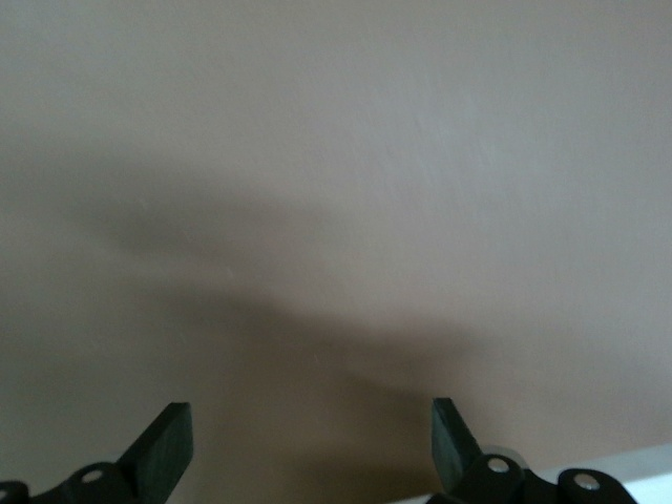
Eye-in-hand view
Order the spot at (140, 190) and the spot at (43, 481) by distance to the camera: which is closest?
The spot at (140, 190)
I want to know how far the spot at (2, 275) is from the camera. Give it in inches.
9.5 inches
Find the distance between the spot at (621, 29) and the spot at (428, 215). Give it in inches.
6.0 inches
